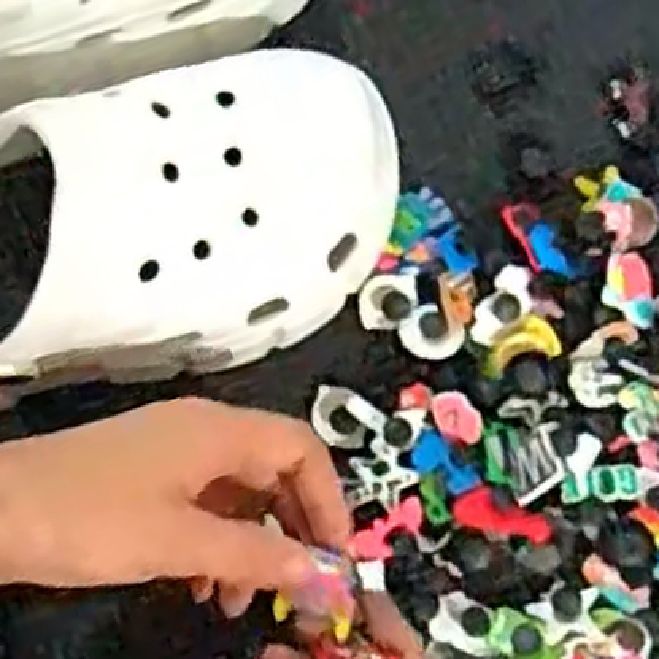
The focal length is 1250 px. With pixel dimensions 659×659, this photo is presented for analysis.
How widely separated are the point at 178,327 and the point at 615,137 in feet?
0.681

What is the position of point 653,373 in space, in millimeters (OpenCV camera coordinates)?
(130, 17, 512)

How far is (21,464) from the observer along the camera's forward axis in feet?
1.288

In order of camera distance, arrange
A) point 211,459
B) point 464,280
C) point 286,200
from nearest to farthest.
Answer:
1. point 211,459
2. point 286,200
3. point 464,280

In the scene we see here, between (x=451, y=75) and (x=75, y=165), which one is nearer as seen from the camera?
(x=75, y=165)

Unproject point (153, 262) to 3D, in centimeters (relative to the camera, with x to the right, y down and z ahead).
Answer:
(-6.2, -2.3, 43.5)

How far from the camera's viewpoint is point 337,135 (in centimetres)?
47.1

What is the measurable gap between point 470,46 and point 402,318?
5.00 inches

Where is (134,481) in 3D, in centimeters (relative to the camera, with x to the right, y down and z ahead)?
(-6.3, 4.9, 40.0)

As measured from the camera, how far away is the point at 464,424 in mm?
504

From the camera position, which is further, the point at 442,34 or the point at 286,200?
the point at 442,34

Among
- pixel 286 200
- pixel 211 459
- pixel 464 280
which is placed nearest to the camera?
pixel 211 459

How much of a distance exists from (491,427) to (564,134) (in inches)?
5.06

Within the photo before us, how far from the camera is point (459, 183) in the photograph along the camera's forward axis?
524mm

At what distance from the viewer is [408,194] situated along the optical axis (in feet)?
1.712

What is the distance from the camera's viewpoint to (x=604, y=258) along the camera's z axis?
0.509m

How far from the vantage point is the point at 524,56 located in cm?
54.1

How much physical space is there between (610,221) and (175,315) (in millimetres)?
188

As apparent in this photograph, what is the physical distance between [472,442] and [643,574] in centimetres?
8.0

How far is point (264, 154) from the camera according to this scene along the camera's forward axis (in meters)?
0.457

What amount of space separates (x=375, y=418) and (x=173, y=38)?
0.171 metres

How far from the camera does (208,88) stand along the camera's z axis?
453mm

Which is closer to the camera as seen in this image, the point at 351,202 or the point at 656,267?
the point at 351,202
